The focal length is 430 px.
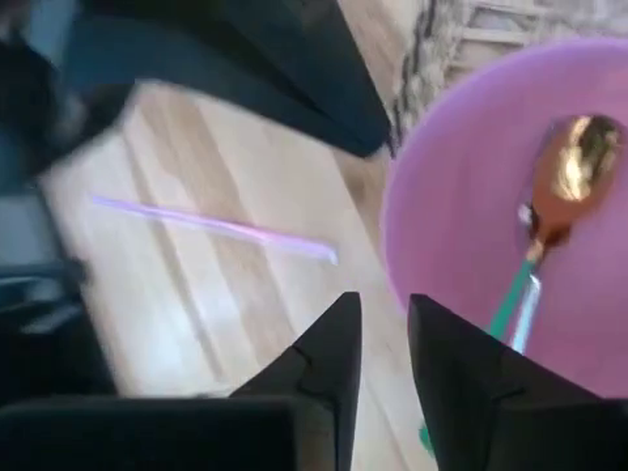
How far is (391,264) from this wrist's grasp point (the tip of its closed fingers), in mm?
85

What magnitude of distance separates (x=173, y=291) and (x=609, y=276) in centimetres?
33.3

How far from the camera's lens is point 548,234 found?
0.19 metres

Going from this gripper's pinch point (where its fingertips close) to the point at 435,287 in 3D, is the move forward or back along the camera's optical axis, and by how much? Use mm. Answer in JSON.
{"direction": "forward", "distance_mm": 96}

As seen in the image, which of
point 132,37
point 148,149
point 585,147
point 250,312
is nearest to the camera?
point 132,37

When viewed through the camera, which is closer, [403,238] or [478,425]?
[478,425]

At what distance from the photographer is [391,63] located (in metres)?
0.26

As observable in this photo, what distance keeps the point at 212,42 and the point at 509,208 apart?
0.18 metres

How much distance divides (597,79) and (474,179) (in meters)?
0.07

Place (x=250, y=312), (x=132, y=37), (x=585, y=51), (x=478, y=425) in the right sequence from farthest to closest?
(x=250, y=312) > (x=585, y=51) > (x=132, y=37) > (x=478, y=425)

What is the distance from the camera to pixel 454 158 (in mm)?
197

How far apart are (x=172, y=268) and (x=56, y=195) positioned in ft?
0.62

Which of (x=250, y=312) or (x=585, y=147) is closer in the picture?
(x=585, y=147)

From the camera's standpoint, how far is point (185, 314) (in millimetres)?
385

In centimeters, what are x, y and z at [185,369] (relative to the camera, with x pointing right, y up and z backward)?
(-11.5, -12.1, -39.2)

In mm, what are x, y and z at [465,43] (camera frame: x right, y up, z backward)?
(84, 106, -230)

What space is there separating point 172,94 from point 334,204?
0.18 metres

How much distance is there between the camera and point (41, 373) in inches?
18.77

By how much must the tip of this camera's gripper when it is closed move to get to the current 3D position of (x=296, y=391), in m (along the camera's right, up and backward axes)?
(-0.021, -0.003, 0.048)

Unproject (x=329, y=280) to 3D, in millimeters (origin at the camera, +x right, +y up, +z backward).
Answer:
(11, -32, -300)

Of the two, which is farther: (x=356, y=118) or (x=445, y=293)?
(x=445, y=293)

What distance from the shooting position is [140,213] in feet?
1.33

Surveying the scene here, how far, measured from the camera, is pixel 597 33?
0.651 feet

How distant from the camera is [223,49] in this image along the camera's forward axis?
0.09 meters

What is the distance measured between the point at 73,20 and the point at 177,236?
11.78 inches

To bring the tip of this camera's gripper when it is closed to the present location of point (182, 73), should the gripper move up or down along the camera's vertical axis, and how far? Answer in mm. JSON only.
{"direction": "up", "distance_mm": 56}

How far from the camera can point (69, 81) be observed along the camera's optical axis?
103 mm
